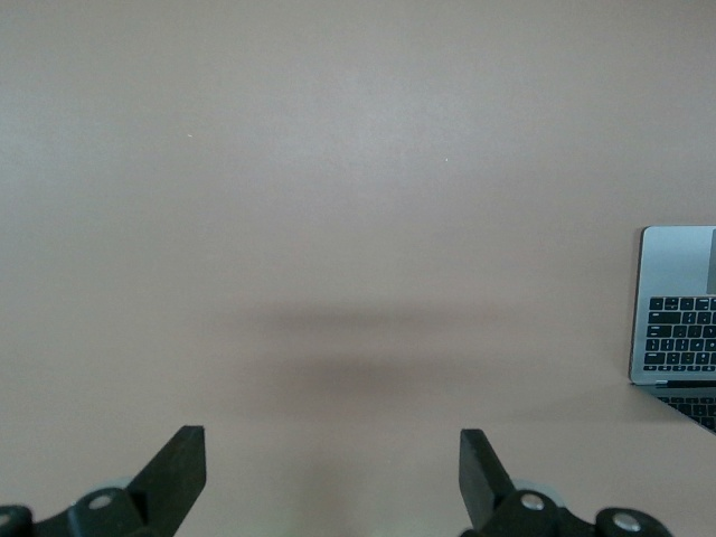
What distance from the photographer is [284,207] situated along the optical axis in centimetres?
56.2

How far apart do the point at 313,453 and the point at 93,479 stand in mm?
332

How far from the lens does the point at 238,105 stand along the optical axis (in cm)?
54.5

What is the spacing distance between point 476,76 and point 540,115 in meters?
0.09

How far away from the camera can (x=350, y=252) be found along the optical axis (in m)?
0.57

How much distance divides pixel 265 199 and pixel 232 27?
0.701 ft

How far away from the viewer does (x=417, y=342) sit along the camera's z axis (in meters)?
0.58

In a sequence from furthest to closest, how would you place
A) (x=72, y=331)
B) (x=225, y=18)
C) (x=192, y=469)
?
(x=72, y=331) > (x=225, y=18) > (x=192, y=469)

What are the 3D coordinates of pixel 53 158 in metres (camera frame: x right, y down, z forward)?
(-0.405, -0.151, 0.565)

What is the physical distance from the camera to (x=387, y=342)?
58.3 centimetres

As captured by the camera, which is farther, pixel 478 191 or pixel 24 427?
pixel 24 427

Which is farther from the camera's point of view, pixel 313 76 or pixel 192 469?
pixel 313 76

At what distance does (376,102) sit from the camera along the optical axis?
0.54 metres

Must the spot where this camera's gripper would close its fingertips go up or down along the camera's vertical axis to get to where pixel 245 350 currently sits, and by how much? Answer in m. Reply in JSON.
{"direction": "down", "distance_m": 0.044}

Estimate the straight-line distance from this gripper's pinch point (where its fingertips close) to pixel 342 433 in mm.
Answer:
471

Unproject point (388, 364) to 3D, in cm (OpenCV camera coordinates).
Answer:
(3.7, 12.3, 58.8)

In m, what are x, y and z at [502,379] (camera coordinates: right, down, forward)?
(0.191, 0.144, 0.585)

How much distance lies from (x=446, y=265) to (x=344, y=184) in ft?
0.56

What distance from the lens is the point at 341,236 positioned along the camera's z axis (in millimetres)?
565

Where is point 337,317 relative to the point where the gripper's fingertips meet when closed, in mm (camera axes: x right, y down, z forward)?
(-22, -4, 417)

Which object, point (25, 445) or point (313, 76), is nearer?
point (313, 76)

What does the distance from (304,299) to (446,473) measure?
0.32 meters

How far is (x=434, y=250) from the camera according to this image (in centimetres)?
56.2

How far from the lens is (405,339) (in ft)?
1.91

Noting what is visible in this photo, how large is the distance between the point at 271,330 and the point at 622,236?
0.47 m

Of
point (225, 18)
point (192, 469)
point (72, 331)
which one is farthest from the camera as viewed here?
point (72, 331)

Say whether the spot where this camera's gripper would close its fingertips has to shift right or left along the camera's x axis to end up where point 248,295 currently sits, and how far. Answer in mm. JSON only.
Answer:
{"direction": "left", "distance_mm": 141}
